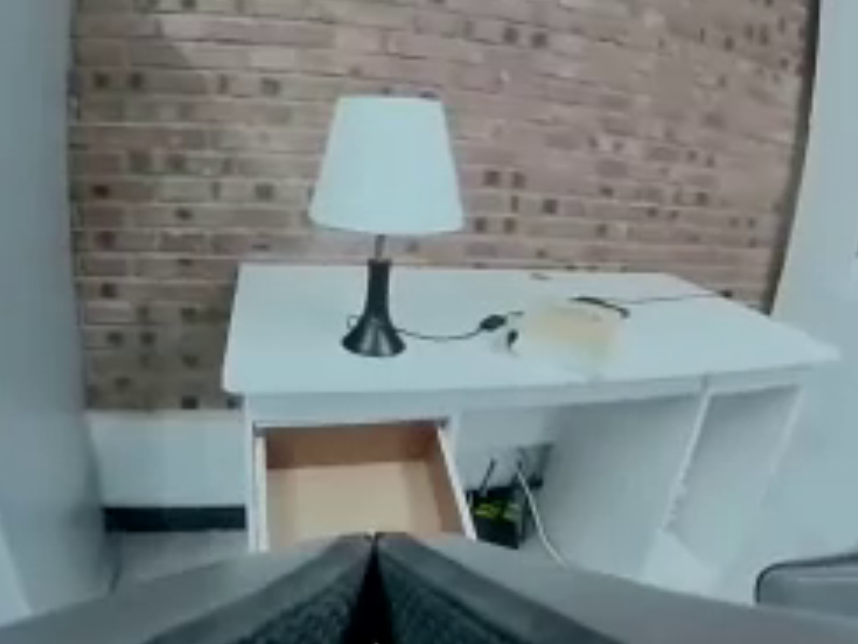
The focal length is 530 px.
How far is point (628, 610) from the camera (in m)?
0.069
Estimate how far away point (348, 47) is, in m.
1.118
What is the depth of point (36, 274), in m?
0.855
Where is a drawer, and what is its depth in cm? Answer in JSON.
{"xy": [316, 477], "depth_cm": 83.6}
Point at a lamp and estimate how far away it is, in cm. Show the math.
Position in the image: (386, 173)
Edge pixels: (344, 230), (461, 211)
Span in pixels = √((461 − 344)² + (230 − 211)²) = 119 px
Actual span ≈ 15.6 cm
Distance = focal length × actual span / span in pixels = 530 × 15.6 / 119 = 69.5 cm
